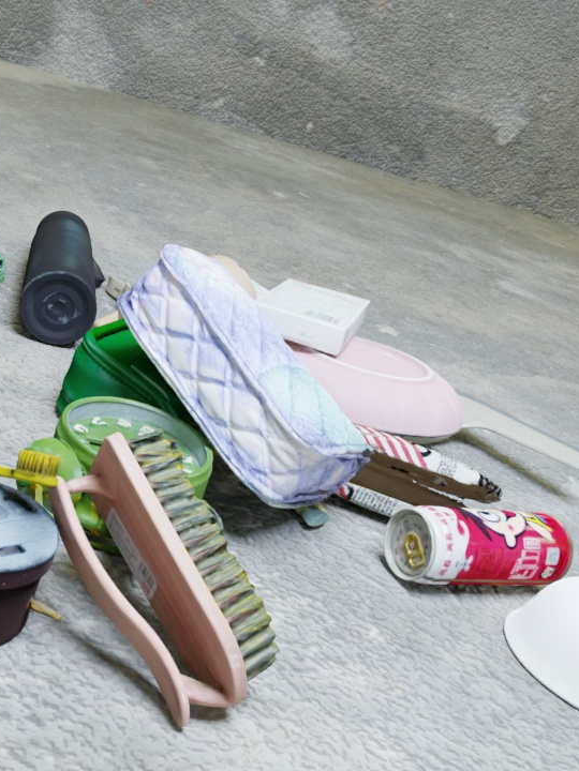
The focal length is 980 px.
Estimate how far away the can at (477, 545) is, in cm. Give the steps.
Edge pixels: (383, 545), (572, 546)
Actual size across the view ≈ 13.3 cm
Size in pixels = sqrt((572 - 383)^2 + (546 - 545)^2) = 189 px
Distance = focal length * actual size / size in pixels = 980 * 13.3 / 189 = 69.0 cm
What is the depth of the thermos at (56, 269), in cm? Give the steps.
Edge pixels: (77, 215), (51, 345)
Actual size across the view ≈ 13.0 cm
Size in pixels = sqrt((77 - 51)^2 + (345 - 215)^2) = 133 px
Distance = focal length * actual size / size in pixels = 980 * 13.0 / 133 = 95.8 cm
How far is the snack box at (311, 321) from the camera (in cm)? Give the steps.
Edge pixels: (254, 287), (364, 318)
Actual size across the view ≈ 10.5 cm
Size in pixels = sqrt((364 - 254)^2 + (318 - 287)^2) = 114 px
Distance = focal length * actual size / size in pixels = 980 * 10.5 / 114 = 90.3 cm
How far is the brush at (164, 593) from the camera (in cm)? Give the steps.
Edge pixels: (100, 445), (243, 699)
Actual size across the view ≈ 15.0 cm
Size in pixels = sqrt((243 - 100)^2 + (699 - 445)^2) = 291 px
Distance = focal length * actual size / size in pixels = 980 * 15.0 / 291 = 50.5 cm
